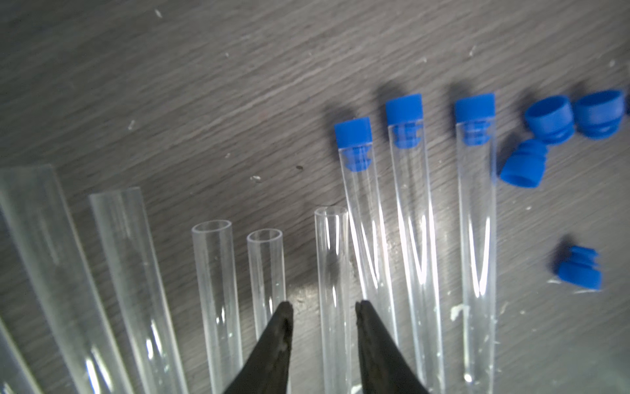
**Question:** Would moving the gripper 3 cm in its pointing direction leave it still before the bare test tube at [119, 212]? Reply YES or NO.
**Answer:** NO

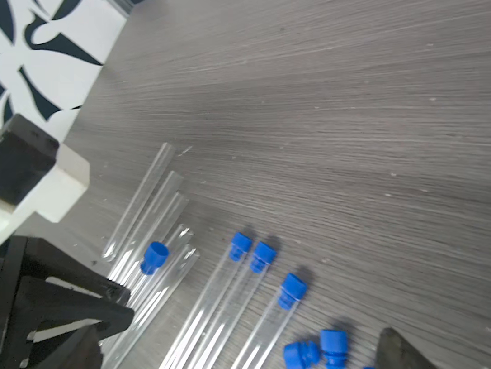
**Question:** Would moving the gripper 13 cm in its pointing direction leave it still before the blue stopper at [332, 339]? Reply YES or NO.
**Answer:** NO

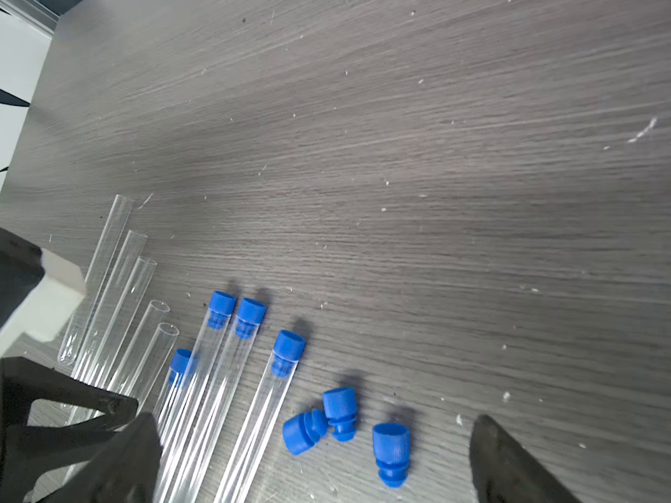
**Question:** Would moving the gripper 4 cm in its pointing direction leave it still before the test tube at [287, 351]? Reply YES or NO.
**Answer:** YES

